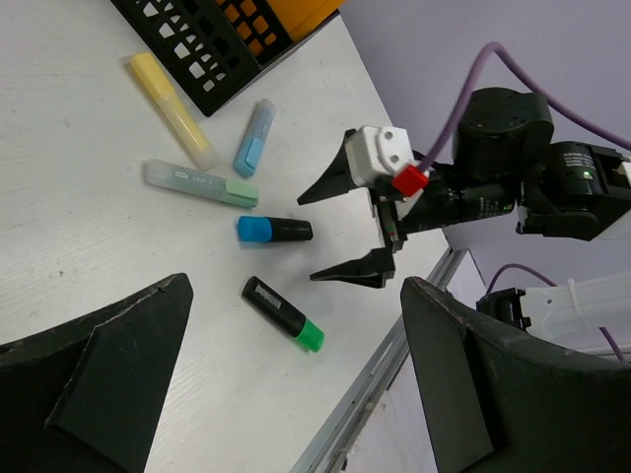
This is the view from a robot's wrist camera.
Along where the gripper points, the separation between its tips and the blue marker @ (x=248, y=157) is 247 mm.
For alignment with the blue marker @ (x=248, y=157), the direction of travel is left.
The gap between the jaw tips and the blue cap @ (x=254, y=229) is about 245 mm.
